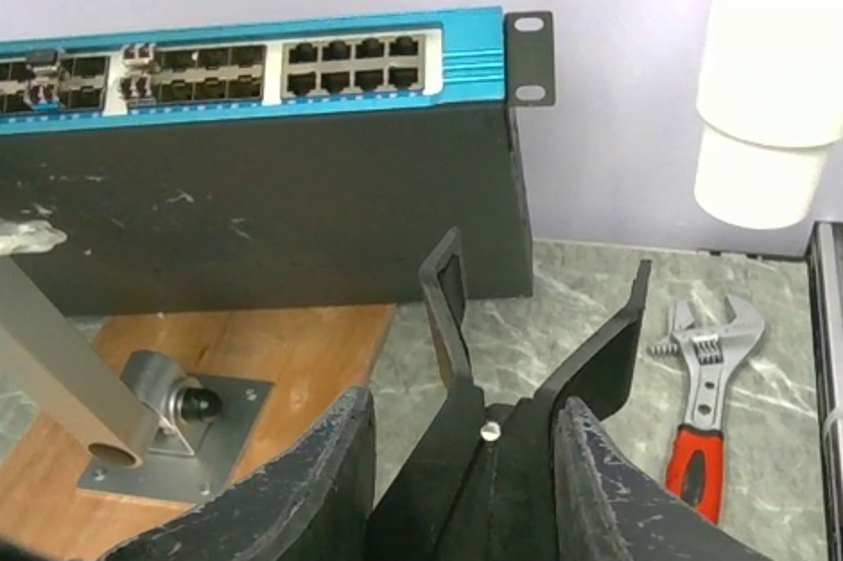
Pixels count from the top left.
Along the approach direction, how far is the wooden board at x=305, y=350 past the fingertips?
25.6 centimeters.

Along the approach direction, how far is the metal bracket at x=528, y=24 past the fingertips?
21.3 centimeters.

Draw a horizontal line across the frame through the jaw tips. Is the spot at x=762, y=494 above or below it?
Below.

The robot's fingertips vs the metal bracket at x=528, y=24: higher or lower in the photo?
Lower.

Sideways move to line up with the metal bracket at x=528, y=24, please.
Right 1.3 centimeters.

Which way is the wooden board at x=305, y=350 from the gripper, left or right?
Left.

